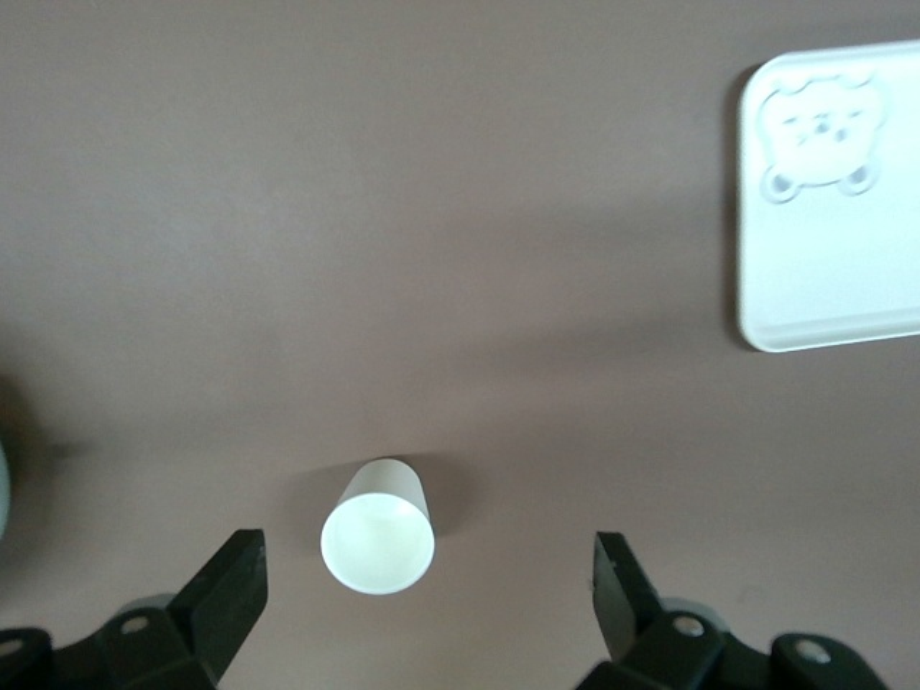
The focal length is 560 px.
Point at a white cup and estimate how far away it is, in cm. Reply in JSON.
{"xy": [378, 526], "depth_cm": 38.7}
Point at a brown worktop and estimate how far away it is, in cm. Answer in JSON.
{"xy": [360, 216], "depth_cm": 41.1}
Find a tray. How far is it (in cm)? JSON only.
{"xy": [827, 309], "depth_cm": 44.9}
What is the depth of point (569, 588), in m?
0.496
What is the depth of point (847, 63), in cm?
40.9
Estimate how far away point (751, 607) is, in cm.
51.5
